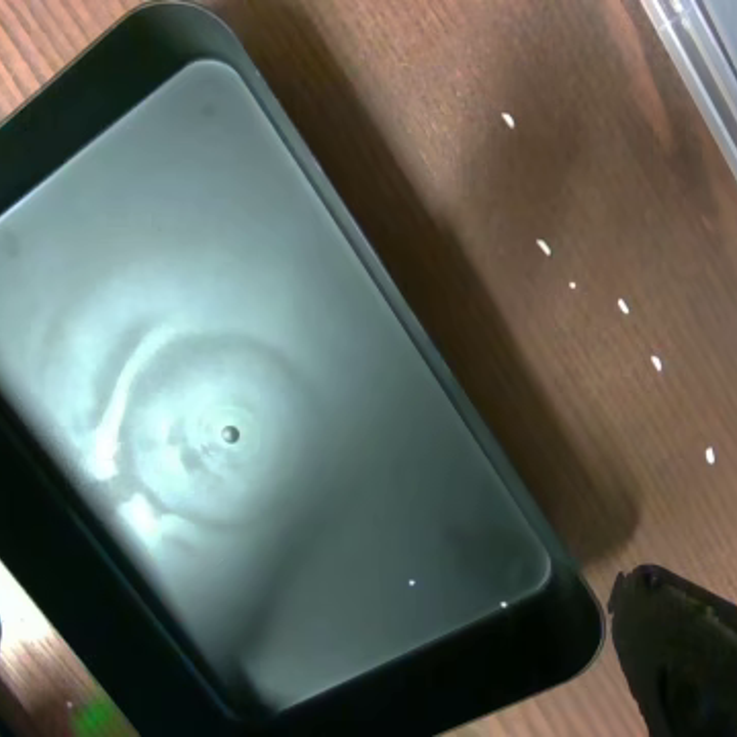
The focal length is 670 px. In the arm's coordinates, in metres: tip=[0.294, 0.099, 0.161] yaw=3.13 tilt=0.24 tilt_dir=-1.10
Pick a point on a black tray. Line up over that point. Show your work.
Black tray: pixel (132, 340)
Going straight down, the gripper lands at: (345, 352)
Offset right in the image ~ -0.087 m
Offset up in the image ~ 0.002 m
Image right, in the arm's axes = (cos(yaw), sin(yaw)) = (cos(3.13), sin(3.13)) = (-1.000, 0.012)
Image up, in the arm's axes = (-sin(yaw), cos(yaw)) = (-0.012, -1.000)
Move = offset right * image right + offset up * image up = -0.087 * (-1.000, 0.012) + 0.002 * (-0.012, -1.000) = (0.087, -0.003) m
Goal = tip + move = (0.294, 0.099) + (0.087, -0.003) = (0.381, 0.096) m
Distance to move = sqrt(0.087**2 + (-0.003)**2) = 0.087 m
Lined up already (within 0.02 m)? 0.087 >= 0.02, so no
